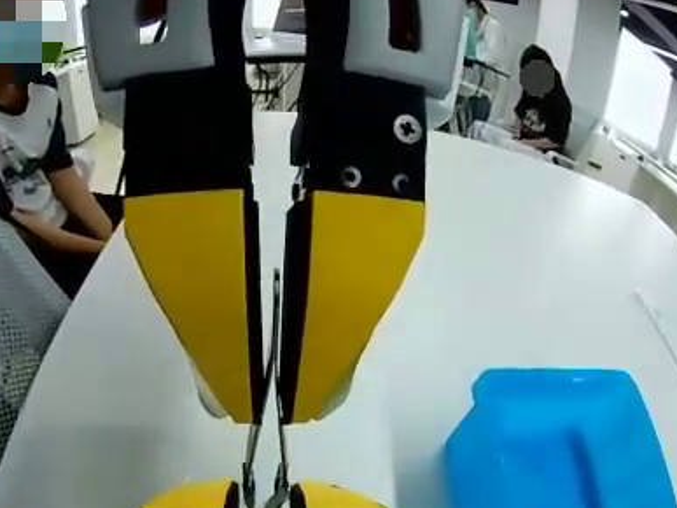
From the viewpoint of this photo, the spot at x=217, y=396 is 7 centimeters away.
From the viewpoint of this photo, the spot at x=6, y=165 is 47 centimeters away.
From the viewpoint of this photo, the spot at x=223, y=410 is 7 centimeters away.
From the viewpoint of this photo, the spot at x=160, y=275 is 6 centimeters away.
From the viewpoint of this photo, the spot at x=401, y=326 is 24 centimeters away.
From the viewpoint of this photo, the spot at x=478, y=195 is 45 centimeters away.
